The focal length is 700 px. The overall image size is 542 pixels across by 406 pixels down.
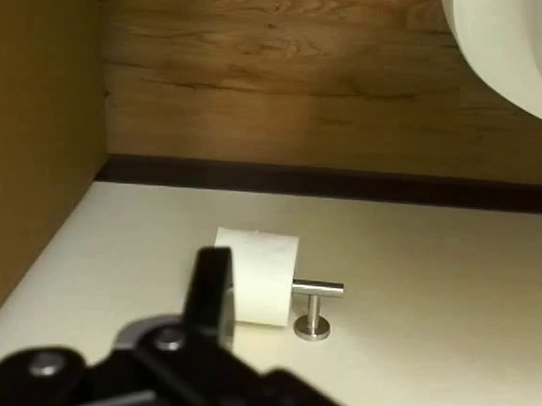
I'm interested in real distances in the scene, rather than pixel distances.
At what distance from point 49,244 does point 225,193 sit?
32.9cm

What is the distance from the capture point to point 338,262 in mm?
1087

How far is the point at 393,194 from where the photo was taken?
51.48 inches

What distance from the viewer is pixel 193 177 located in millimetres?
1328

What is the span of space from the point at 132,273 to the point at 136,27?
1.609 ft

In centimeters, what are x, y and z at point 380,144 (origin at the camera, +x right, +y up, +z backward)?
(21.2, 11.4, -134.2)

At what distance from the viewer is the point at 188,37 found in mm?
1282

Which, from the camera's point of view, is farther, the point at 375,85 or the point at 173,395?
the point at 375,85

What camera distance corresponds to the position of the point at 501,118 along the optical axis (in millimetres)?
1296

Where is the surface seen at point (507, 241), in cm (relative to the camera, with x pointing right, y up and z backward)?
(40.5, -6.5, -118.1)

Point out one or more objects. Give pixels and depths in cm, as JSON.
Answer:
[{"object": "white basket", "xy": [505, 12], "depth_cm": 75.9}, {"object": "wall", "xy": [464, 358], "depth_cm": 90.5}, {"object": "paper roll", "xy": [261, 283], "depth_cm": 86.9}]

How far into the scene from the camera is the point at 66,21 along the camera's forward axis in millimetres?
1055

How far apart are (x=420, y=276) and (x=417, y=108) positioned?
376 mm

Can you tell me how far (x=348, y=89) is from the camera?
1298mm

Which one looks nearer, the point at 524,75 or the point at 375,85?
the point at 524,75

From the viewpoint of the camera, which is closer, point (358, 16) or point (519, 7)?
point (519, 7)

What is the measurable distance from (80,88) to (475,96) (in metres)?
0.701

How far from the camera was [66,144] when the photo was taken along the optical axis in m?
1.098
